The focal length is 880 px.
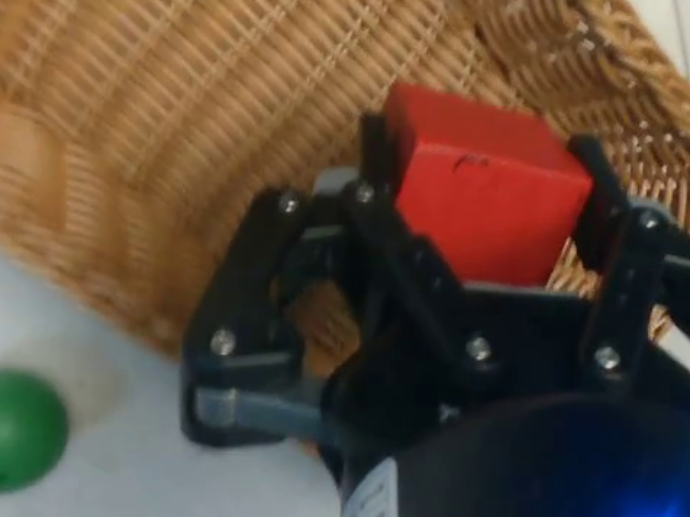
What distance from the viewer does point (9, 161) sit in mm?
267

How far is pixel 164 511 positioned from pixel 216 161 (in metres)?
0.156

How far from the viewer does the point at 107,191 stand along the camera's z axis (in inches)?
11.75

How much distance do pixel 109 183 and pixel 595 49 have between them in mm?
178

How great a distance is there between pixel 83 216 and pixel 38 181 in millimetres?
16

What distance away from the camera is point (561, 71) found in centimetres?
33.7

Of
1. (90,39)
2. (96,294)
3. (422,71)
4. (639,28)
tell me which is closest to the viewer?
(96,294)

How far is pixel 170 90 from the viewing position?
309 millimetres

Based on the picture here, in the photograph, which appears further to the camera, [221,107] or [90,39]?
[221,107]

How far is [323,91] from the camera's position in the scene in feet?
1.075

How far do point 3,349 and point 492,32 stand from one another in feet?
0.711

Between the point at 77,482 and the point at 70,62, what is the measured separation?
167mm

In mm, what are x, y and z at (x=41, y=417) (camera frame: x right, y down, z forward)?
(-105, 55, 308)

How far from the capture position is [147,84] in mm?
305

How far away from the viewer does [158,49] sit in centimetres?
30.3

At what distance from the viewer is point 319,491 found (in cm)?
40.2

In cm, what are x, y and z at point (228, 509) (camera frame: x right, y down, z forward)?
(-5.1, 11.0, 38.7)

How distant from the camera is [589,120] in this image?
0.359 meters

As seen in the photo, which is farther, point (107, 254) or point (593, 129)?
point (593, 129)

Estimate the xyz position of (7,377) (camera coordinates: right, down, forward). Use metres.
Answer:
(-0.117, 0.041, 0.311)

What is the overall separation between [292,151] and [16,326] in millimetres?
119

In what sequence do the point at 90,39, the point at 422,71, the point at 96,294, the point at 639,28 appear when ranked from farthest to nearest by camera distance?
the point at 422,71 > the point at 639,28 > the point at 90,39 > the point at 96,294

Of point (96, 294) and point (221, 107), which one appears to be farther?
point (221, 107)
